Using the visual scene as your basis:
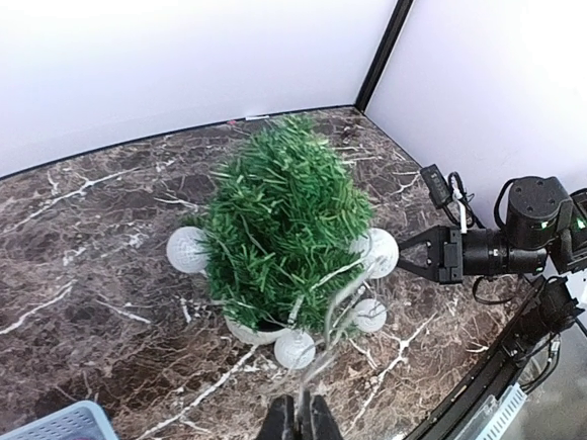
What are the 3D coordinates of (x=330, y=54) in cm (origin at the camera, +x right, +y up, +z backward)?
(9.6, 43.1, -83.0)

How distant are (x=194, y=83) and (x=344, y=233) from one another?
55.9 centimetres

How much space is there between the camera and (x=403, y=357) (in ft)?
1.594

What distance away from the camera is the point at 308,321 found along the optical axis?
1.007ft

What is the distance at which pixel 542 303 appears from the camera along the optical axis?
1.679 ft

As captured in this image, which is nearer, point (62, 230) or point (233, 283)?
point (233, 283)

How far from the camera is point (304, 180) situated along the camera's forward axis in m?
0.263

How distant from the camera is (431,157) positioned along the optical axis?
910mm

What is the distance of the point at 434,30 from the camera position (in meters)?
0.772

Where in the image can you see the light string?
(345, 306)

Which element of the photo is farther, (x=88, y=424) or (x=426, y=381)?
(x=426, y=381)

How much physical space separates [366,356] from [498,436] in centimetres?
27.5

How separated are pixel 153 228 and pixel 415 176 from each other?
618 mm

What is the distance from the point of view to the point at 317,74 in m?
0.862

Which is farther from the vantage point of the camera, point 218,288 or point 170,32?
point 170,32

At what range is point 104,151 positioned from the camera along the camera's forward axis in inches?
24.08

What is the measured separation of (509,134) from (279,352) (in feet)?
2.345

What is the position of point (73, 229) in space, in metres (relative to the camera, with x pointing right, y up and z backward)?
(-0.354, -0.013, -0.483)
